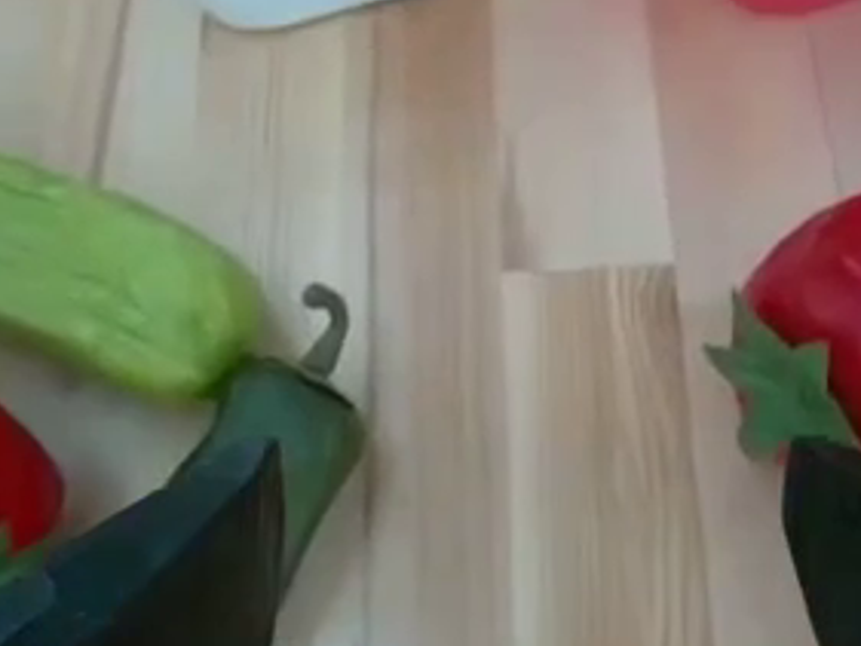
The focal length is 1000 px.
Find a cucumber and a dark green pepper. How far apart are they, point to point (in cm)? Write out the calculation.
Cucumber: pixel (38, 255), depth ≈ 22.7 cm
Dark green pepper: pixel (283, 408), depth ≈ 21.4 cm
Gap in the image plane ≈ 6.7 cm
Depth gap = 22.7 − 21.4 = 1.3 cm
Distance = √(gap in the image plane² + depth gap²) = √(6.7² + 1.3²) = 6.8 cm
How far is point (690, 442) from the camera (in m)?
0.23
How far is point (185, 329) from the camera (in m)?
0.22
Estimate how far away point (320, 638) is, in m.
0.23
